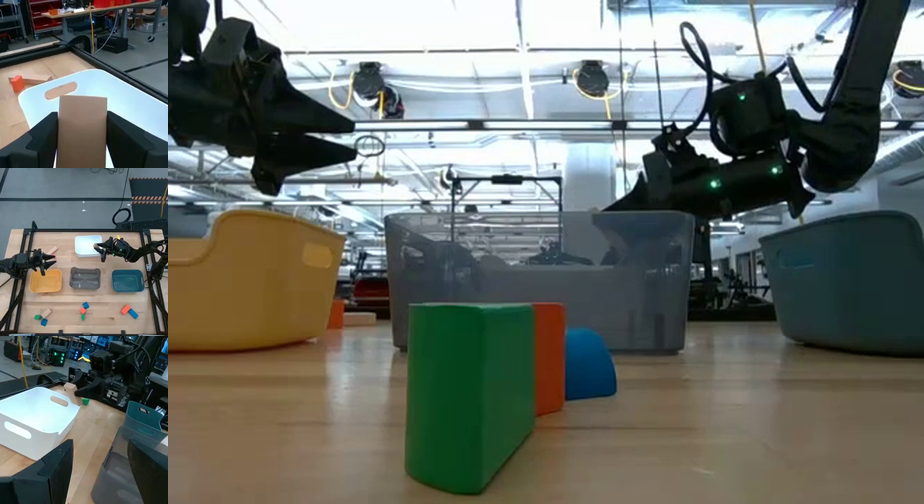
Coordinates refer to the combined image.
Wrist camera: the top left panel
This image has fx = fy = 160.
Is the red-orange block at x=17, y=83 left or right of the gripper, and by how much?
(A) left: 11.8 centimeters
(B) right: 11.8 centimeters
A

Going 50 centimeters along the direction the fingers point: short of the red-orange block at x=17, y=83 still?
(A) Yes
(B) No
B

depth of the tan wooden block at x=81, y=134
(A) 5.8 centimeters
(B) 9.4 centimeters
B

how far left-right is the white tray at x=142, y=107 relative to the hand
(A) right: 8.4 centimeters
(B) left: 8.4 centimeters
A

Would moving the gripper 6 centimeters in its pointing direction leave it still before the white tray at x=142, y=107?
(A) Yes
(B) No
A

